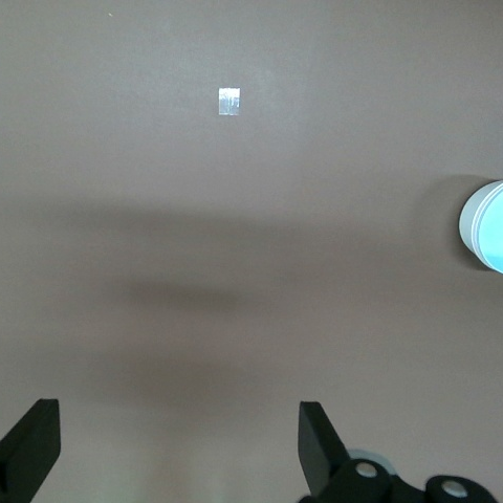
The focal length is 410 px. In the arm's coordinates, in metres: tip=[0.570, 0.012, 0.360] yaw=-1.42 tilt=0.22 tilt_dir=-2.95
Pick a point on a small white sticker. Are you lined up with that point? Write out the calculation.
Small white sticker: at (230, 94)
Where the gripper would land: (194, 218)
Gap right in the picture: about 0.046 m
Gap up in the picture: about 0.146 m
Picture right, in the arm's axes = (cos(yaw), sin(yaw)) = (cos(-1.42), sin(-1.42)) = (0.150, -0.989)
Picture up, in the arm's axes = (-sin(yaw), cos(yaw)) = (0.989, 0.150)
Move = gap right * picture right + gap up * picture up = 0.046 * (0.150, -0.989) + 0.146 * (0.989, 0.150) = (0.151, -0.024) m
New position = tip + move = (0.570, 0.012) + (0.151, -0.024) = (0.721, -0.012) m
Length of the move = sqrt(0.151^2 + (-0.024)^2) = 0.153 m
Lined up (within 0.02 m)? 0.153 >= 0.02, so no
